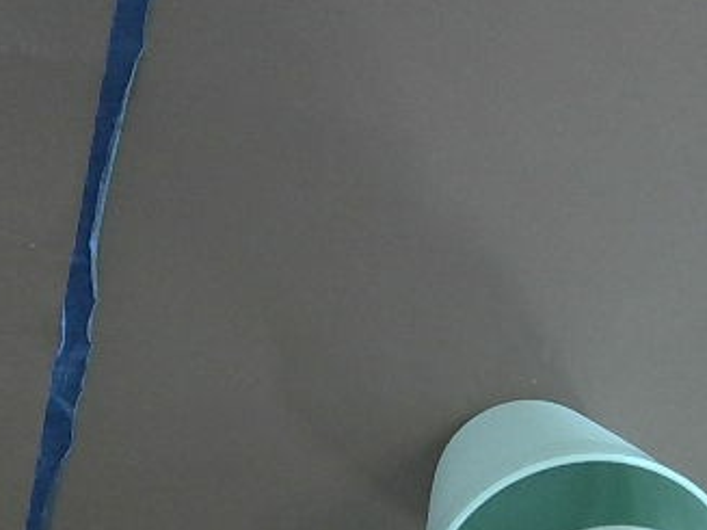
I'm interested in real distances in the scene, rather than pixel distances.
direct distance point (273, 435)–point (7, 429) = 78 mm
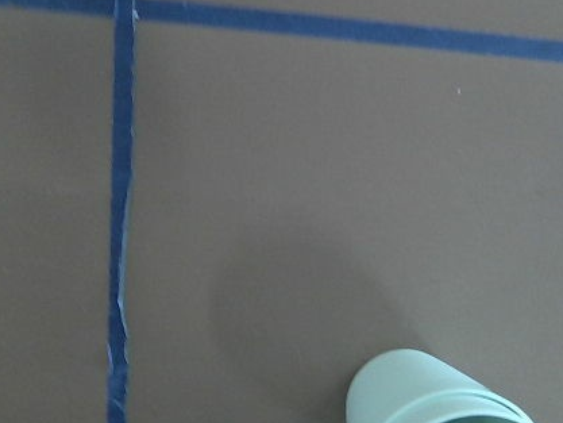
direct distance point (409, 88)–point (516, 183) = 71 mm
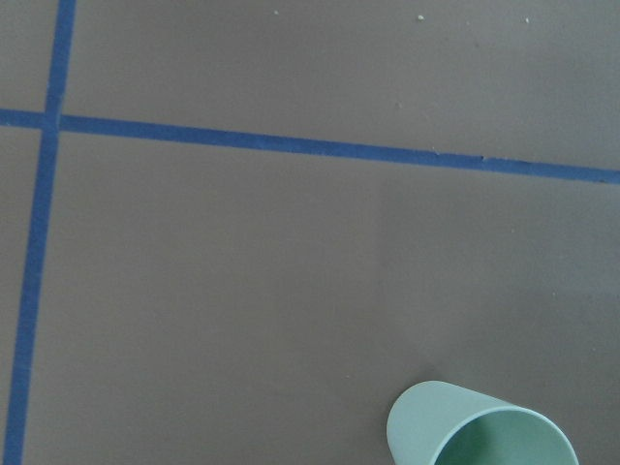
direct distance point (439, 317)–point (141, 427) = 189 mm
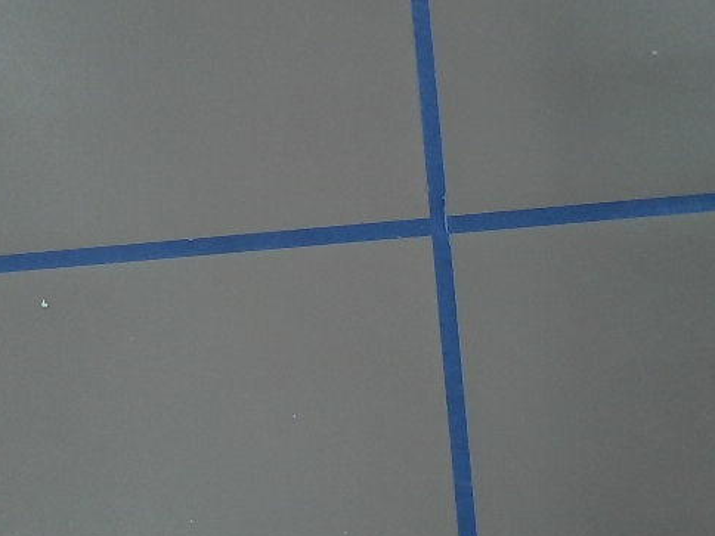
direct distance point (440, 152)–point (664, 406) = 182 mm
